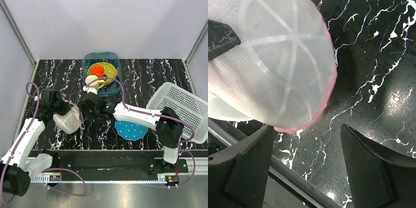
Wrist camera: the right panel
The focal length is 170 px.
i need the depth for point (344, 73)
Close to 24.6cm.

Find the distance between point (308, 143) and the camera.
About 28.5cm.

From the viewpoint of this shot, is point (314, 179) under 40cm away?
yes

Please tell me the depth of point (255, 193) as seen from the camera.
Somewhere near 9.9cm.

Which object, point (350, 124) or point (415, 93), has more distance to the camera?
Point (350, 124) lies farther out.

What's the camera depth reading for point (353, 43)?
Maybe 23.5cm.

